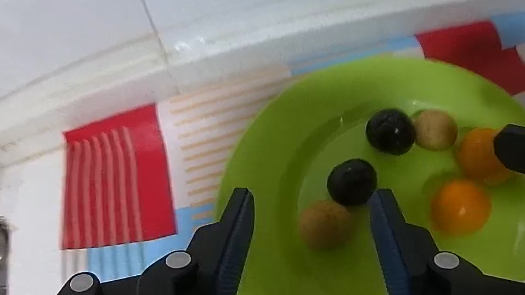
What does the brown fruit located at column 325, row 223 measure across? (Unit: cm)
roughly 2.9cm
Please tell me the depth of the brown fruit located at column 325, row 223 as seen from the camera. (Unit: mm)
roughly 163mm
